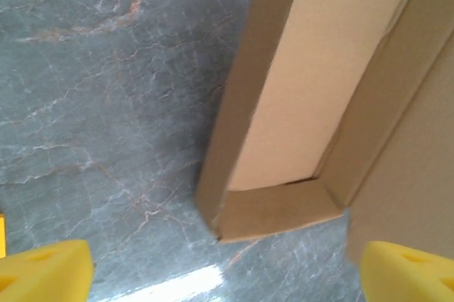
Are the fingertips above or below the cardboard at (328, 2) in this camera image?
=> below
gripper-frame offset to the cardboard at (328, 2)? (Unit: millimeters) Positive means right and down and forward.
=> [76, -55, 197]
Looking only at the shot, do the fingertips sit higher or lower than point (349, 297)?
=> higher
